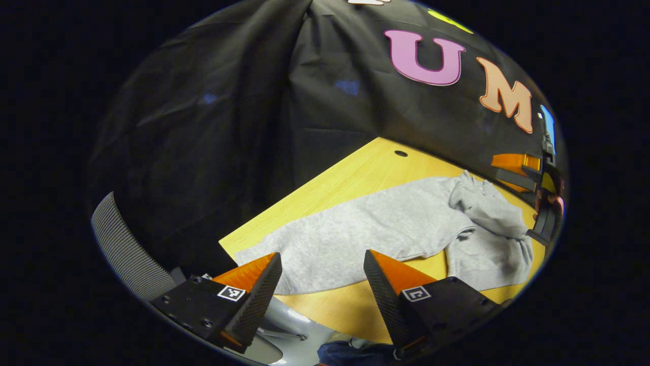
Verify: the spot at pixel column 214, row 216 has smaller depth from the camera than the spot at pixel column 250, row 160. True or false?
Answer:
true
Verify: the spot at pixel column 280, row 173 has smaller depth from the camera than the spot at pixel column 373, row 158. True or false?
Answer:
false
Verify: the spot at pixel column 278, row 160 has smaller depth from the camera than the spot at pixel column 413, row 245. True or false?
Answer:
false
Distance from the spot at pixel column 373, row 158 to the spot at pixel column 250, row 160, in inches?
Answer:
approx. 17.0 inches
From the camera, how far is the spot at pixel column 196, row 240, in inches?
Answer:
approx. 16.3 inches
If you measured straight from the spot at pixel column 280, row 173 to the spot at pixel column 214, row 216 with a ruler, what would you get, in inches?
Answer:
approx. 14.8 inches
